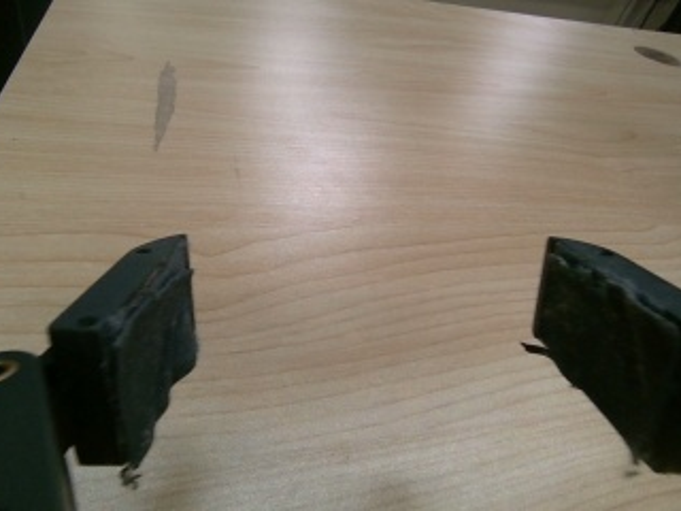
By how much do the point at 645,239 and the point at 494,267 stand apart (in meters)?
0.10

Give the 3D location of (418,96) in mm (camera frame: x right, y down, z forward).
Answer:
(49, -100, 295)

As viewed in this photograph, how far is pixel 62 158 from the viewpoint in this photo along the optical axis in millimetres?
182

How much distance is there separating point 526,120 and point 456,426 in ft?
0.76

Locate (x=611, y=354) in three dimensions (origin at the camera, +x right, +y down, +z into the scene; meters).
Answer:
(0.047, 0.017, 0.082)

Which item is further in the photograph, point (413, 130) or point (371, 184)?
point (413, 130)

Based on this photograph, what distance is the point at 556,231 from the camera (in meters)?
0.22

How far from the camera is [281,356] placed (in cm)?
14.1

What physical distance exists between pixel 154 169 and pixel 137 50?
114 mm

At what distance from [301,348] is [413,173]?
12.0cm

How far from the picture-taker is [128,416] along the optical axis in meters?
0.07

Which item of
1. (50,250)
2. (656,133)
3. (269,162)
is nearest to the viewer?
(50,250)

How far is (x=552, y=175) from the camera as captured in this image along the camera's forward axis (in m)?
0.26

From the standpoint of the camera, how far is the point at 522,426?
0.14m

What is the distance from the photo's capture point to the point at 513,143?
27.5 cm

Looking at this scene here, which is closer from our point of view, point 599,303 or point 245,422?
point 599,303

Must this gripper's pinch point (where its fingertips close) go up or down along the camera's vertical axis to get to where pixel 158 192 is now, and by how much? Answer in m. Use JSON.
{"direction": "up", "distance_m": 0.027}

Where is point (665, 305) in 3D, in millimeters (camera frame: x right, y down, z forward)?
(50, 8, 73)

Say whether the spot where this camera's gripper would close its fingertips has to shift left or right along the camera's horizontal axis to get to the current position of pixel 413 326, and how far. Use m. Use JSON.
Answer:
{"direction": "right", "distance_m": 0.020}

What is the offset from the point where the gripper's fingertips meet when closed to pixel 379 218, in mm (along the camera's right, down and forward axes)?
(12, -18, 88)

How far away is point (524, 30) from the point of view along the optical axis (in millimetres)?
450

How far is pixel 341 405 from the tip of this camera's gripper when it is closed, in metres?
0.05

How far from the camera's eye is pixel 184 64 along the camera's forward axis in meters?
0.26

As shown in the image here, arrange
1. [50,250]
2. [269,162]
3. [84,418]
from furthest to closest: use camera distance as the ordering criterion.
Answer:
[269,162]
[50,250]
[84,418]

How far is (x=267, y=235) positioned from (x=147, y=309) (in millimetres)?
108

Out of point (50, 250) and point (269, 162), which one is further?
point (269, 162)

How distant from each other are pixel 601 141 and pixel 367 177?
0.589 feet
